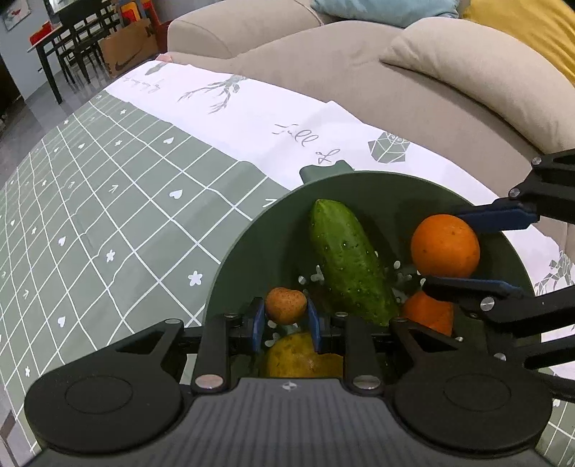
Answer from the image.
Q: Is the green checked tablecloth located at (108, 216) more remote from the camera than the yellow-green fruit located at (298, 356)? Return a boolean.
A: True
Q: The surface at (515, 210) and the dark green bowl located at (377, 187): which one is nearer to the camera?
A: Out of the surface at (515, 210) and the dark green bowl located at (377, 187), closest to the camera is the surface at (515, 210).
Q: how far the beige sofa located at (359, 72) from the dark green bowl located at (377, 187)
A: The estimated distance from the dark green bowl located at (377, 187) to the beige sofa located at (359, 72) is 0.326 meters.
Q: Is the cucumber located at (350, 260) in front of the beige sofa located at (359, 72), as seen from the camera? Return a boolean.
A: True
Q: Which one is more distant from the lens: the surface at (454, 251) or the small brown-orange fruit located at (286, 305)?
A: Comparing the small brown-orange fruit located at (286, 305) and the surface at (454, 251), the more distant object is the small brown-orange fruit located at (286, 305).
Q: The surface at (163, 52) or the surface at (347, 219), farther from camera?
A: Between the surface at (163, 52) and the surface at (347, 219), the greater distance from the camera belongs to the surface at (163, 52).
